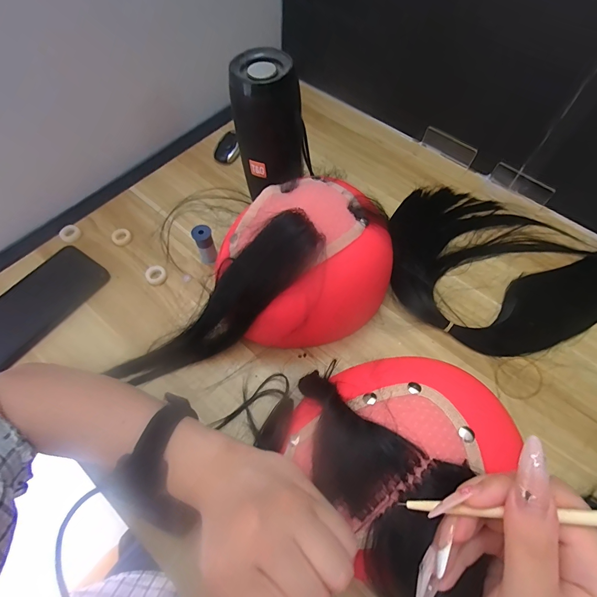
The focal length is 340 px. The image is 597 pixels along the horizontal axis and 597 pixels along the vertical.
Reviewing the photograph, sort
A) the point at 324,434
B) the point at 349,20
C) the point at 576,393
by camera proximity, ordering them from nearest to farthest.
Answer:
the point at 324,434 → the point at 576,393 → the point at 349,20

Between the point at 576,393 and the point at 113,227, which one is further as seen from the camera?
the point at 113,227

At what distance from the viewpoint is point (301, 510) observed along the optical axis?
0.630ft

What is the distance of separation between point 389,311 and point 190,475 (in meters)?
0.260

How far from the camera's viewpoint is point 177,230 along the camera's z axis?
44.5 centimetres

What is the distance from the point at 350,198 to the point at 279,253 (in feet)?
0.289

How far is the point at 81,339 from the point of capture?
0.376 m

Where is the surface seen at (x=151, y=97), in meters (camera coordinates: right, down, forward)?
(-0.186, -0.255, 0.431)

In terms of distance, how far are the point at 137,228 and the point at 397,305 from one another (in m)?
0.343

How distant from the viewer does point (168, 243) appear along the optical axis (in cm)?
42.9

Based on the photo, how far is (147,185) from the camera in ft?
1.570

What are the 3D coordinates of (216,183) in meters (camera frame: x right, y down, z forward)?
(-0.115, -0.161, 0.477)

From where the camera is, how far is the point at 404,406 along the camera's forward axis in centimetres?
22.7

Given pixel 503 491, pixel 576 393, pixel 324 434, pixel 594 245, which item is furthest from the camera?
pixel 594 245

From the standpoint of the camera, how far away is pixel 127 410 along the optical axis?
308mm

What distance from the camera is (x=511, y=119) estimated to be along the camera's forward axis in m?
0.447

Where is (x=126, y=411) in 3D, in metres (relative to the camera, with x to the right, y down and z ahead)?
(-0.156, 0.102, 0.307)

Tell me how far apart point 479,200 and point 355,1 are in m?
0.324

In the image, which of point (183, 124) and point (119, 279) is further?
point (183, 124)

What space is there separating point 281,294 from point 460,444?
169mm

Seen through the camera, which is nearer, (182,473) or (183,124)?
(182,473)

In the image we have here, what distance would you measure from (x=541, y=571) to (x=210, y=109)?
24.29 inches

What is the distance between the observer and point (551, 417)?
33.8cm
